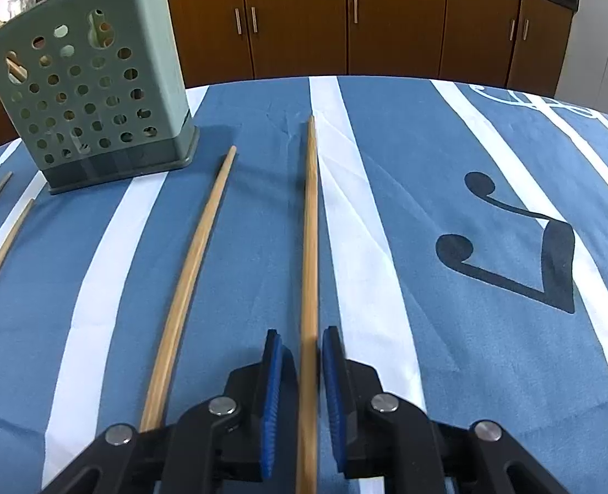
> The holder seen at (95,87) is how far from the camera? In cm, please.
16.5 cm
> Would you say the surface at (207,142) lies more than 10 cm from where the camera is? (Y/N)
Y
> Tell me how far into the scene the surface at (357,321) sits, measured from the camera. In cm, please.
13.8 cm
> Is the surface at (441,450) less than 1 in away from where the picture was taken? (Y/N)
N
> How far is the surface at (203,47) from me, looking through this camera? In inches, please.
43.8 in
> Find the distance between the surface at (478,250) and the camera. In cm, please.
16.1 cm
